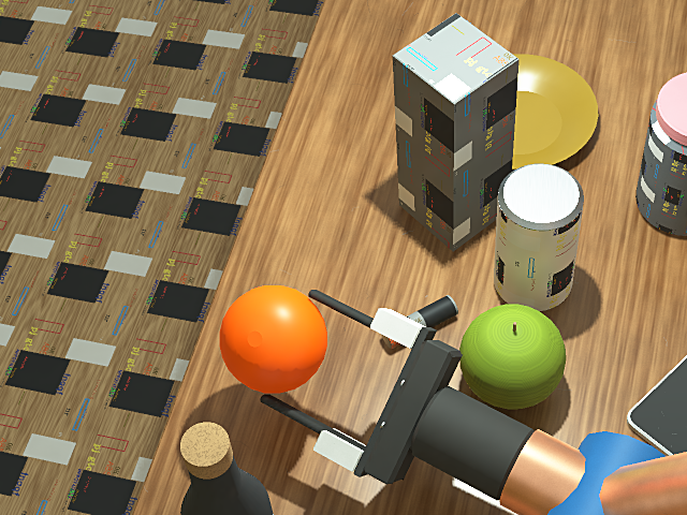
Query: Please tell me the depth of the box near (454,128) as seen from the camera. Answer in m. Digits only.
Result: 1.019
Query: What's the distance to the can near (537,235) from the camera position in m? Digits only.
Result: 1.019
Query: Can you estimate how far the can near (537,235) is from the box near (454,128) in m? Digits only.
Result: 0.104
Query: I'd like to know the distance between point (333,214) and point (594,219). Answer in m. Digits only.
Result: 0.229
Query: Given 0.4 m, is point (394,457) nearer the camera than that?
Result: No
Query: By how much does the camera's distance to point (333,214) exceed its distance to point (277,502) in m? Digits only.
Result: 0.161
